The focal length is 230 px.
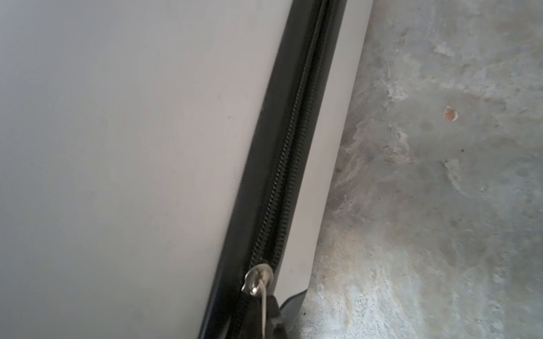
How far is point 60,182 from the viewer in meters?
0.045

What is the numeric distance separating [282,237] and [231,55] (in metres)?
0.072

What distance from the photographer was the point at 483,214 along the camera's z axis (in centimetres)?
15.6

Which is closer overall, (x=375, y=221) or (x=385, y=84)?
(x=375, y=221)

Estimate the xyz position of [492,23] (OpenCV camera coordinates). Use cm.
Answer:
(15.8, -9.8, 18.0)

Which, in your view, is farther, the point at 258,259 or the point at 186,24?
the point at 258,259

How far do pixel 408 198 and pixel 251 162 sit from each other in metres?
0.147

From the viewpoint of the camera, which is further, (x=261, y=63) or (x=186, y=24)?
(x=261, y=63)

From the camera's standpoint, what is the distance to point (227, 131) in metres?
0.073

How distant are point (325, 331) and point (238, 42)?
0.677 feet

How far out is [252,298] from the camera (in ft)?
0.289

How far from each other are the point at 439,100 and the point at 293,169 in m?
0.152

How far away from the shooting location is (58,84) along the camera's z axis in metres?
0.044

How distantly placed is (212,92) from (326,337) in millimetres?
201

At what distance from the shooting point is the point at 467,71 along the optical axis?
0.590 feet

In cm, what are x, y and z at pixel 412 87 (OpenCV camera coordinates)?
(11.5, -6.2, 19.6)

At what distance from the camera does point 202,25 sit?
0.205ft

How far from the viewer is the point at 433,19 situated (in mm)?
201

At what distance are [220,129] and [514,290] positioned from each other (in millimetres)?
192

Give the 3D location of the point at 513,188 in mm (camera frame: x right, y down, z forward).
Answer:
(152, 11, 152)

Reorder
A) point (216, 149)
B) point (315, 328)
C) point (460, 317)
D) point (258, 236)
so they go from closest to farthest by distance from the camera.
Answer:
point (216, 149)
point (258, 236)
point (460, 317)
point (315, 328)

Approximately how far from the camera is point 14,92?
0.041 meters

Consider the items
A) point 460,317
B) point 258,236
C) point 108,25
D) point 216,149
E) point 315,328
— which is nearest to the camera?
point 108,25
